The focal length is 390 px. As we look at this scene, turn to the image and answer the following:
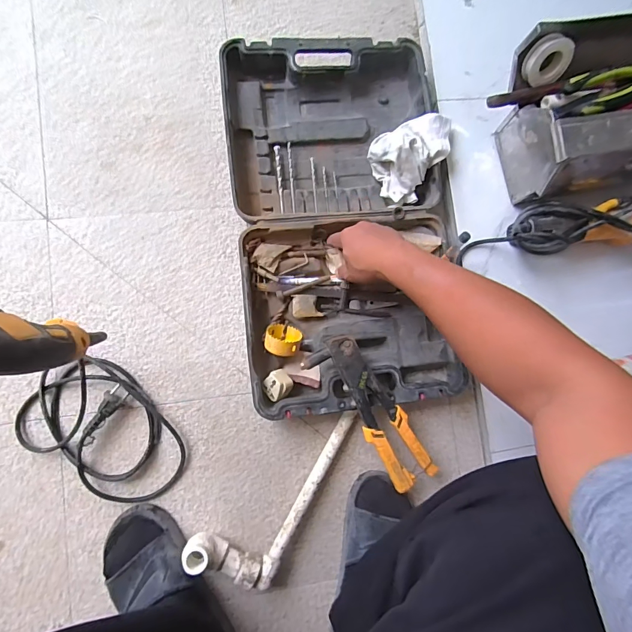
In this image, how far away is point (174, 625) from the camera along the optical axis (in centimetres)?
45.0

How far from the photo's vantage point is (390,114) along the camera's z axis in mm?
693

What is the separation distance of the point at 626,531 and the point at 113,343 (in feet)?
2.034

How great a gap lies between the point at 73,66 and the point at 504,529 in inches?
33.65

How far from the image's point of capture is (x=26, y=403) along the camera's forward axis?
1.881 ft

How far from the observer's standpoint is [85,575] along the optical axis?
572mm

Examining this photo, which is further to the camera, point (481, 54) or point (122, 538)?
point (481, 54)

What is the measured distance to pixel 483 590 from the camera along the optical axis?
0.278 meters

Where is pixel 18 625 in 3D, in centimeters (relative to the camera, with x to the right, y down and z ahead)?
(-42.8, 44.4, 55.7)

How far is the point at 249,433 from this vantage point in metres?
0.610

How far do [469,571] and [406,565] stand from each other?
0.077 metres

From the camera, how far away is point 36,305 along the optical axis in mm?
586

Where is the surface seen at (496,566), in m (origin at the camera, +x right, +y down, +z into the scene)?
(0.129, 0.180, 0.278)

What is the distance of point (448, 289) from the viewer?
40.0cm

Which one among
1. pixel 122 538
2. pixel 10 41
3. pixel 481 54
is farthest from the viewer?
pixel 481 54

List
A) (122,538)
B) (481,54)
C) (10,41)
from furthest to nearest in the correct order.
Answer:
(481,54) > (10,41) > (122,538)

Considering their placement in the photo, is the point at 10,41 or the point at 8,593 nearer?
the point at 8,593

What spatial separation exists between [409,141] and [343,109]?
0.494 feet

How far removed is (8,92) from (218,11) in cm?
37.0

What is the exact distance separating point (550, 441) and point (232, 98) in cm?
65.2

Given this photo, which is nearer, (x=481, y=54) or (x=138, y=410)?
(x=138, y=410)

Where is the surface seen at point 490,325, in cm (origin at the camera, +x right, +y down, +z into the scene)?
(16.0, 0.9, 35.6)

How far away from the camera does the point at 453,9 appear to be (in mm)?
733
